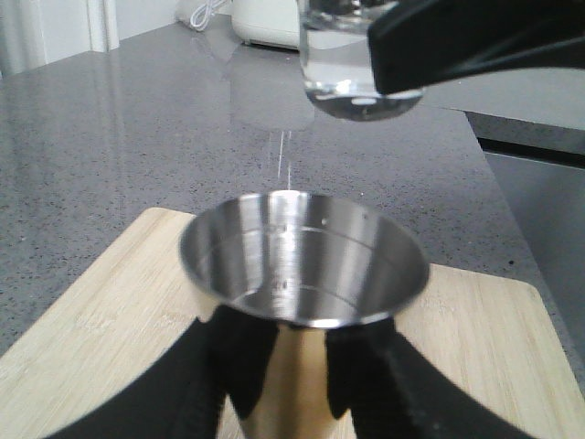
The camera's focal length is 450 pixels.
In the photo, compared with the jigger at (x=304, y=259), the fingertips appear lower.
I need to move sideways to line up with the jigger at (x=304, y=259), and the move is 0.3 cm right.
